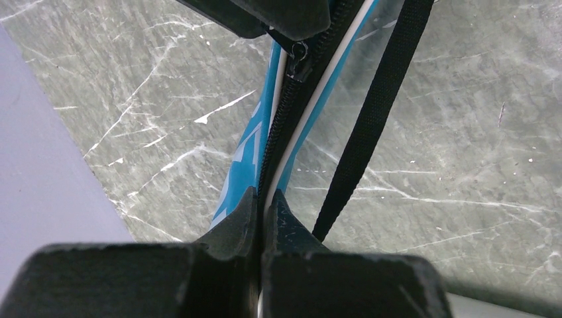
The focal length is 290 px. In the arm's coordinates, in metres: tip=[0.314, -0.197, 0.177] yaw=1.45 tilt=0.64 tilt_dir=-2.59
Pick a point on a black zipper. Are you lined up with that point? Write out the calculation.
Black zipper: pixel (307, 59)
Spot straight below the gripper: (345, 120)
Offset right in the picture ≈ 0.025 m (measured in the arm's xy plane; from this camera angle, the point appears left of the landing spot)
Offset up in the picture ≈ 0.069 m
Picture right, in the arm's axes = (cos(yaw), sin(yaw)) = (cos(1.45), sin(1.45)) = (0.121, 0.993)
Picture up, in the arm's axes = (-sin(yaw), cos(yaw)) = (-0.993, 0.121)
Move = offset right × picture right + offset up × picture up = 0.025 × (0.121, 0.993) + 0.069 × (-0.993, 0.121) = (-0.065, 0.033) m
Goal = tip + move = (0.314, -0.197) + (-0.065, 0.033) = (0.249, -0.164) m
Distance to move = √((-0.065)² + 0.033²) = 0.073 m
Lined up (within 0.02 m)? 0.073 ≥ 0.02, so no
